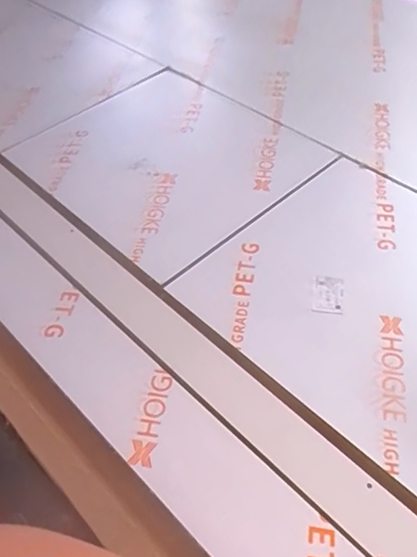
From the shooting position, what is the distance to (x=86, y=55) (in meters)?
1.103

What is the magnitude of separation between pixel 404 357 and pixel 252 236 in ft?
0.860

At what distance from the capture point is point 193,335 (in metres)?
0.621

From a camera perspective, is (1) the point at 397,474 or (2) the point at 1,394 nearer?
(1) the point at 397,474

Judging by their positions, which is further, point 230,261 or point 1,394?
point 230,261

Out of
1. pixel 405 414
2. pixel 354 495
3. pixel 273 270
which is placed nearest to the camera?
pixel 354 495

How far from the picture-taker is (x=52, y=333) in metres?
0.624

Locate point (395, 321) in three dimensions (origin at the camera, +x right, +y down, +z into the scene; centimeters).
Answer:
(22.7, 5.2, 61.3)

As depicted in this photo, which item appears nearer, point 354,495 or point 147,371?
point 354,495

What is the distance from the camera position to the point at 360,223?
2.385ft

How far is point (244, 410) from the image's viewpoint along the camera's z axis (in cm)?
56.5

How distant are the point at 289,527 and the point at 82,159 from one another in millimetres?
660

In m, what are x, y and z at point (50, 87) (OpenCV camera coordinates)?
(-0.320, -0.386, 1.035)

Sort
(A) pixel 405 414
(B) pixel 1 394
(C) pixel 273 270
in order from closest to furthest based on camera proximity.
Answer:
(A) pixel 405 414 < (B) pixel 1 394 < (C) pixel 273 270

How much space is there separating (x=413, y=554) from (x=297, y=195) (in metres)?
0.503

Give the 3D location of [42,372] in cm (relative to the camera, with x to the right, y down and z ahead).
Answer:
(-19.6, 11.1, 59.4)

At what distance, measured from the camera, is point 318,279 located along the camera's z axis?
2.159 feet

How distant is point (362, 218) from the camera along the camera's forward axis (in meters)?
0.733

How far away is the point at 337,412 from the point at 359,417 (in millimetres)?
23

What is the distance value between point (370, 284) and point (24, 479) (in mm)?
473

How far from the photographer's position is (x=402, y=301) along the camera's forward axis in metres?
0.630

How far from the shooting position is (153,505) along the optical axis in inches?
19.08

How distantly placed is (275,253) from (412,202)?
9.23 inches
